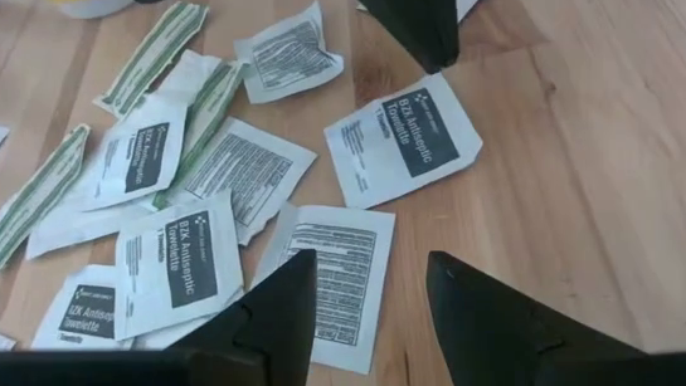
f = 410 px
Measured from the camera, the surface at (283, 294) is 0.08 m away.
In camera coordinates, the surface at (344, 16) has a depth of 0.21 m.
The surface at (108, 273) sits 0.18 m from the camera.
A straight line from the surface at (33, 336) to the surface at (108, 273) would be 0.04 m long.
Measured in 3D, the distance from the surface at (283, 294) to the surface at (580, 150) is 0.12 m.
In this image, the depth of the surface at (33, 336) is roughly 0.18 m.
